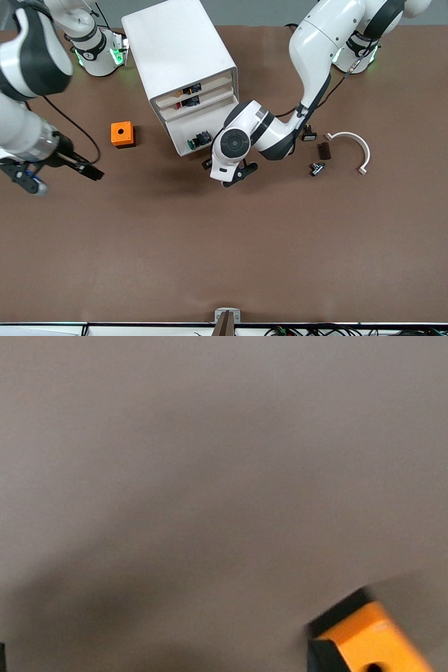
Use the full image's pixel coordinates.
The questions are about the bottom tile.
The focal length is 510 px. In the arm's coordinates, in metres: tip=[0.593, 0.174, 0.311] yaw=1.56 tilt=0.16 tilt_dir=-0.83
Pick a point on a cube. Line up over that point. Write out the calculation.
Cube: pixel (375, 651)
Going straight down, the gripper lands at: (215, 451)
Gap right in the picture ≈ 0.144 m
Gap up in the picture ≈ -0.164 m
Picture right, in the arm's axes = (cos(yaw), sin(yaw)) = (cos(1.56), sin(1.56)) = (0.011, 1.000)
Picture up, in the arm's axes = (-sin(yaw), cos(yaw)) = (-1.000, 0.011)
Move = gap right * picture right + gap up * picture up = 0.144 * (0.011, 1.000) + (-0.164) * (-1.000, 0.011) = (0.166, 0.142) m
Goal = tip + move = (0.593, 0.174) + (0.166, 0.142) = (0.759, 0.316) m
Distance to move = sqrt(0.166^2 + 0.142^2) = 0.218 m
Lined up already (within 0.02 m)? 0.218 >= 0.02, so no
